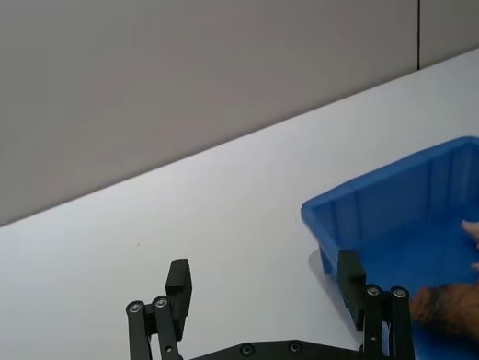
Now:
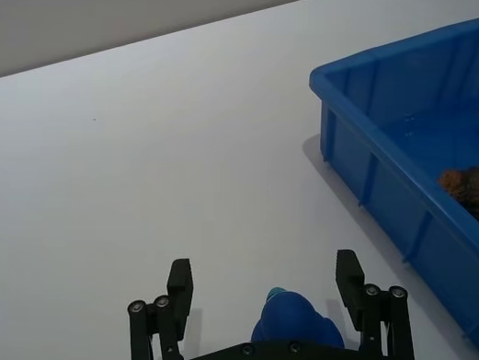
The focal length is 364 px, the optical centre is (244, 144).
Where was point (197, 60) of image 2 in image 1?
[222, 175]
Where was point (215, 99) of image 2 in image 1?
[236, 214]
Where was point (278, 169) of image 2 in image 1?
[286, 281]
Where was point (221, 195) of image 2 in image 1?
[237, 307]
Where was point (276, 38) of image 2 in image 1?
[289, 149]
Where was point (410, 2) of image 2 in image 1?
[411, 103]
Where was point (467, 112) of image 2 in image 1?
[456, 219]
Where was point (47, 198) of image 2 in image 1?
[100, 312]
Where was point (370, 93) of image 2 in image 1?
[355, 216]
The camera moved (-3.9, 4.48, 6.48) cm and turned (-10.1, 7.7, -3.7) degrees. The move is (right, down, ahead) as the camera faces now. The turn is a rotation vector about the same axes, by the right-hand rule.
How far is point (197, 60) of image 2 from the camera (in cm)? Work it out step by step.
Match in image 1: (222, 175)
Lens distortion: small
With the camera's turn undone = (222, 175) rotated by (10.1, -7.7, 3.7) degrees = (172, 107)
Shift in y = 107 - 60 = 47 px
Pixels from centre = 107 - 144 = -37 px
Depth = (focal length * move down - pixels from centre * move ahead) / shift = (364 * 4.48 - (-37) * 6.48) / 47 = (1630.72 - (-239.76)) / 47 = 1870.48 / 47 = 39.8 cm
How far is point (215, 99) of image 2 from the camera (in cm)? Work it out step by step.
Match in image 1: (236, 214)
Lens distortion: small
With the camera's turn undone = (236, 214) rotated by (10.1, -7.7, 3.7) degrees = (185, 147)
Shift in y = 147 - 99 = 48 px
Pixels from centre = 147 - 144 = 3 px
Depth = (focal length * move down - pixels from centre * move ahead) / shift = (364 * 4.48 - 3 * 6.48) / 48 = (1630.72 - 19.44) / 48 = 1611.28 / 48 = 33.6 cm
